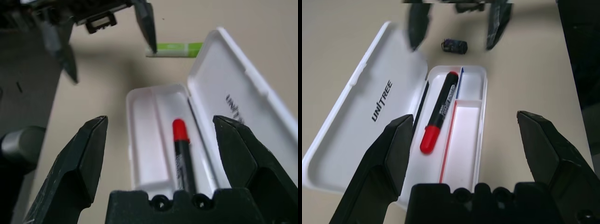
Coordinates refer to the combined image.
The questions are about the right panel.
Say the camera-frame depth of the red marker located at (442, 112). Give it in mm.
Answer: 236 mm.
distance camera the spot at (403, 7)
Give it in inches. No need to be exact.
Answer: 17 in.
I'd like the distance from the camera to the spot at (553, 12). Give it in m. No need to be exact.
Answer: 0.34 m.
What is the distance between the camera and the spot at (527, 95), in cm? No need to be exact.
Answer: 25 cm.
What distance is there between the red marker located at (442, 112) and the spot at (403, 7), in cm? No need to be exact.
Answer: 33 cm.
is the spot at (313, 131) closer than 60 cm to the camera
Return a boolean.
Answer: True
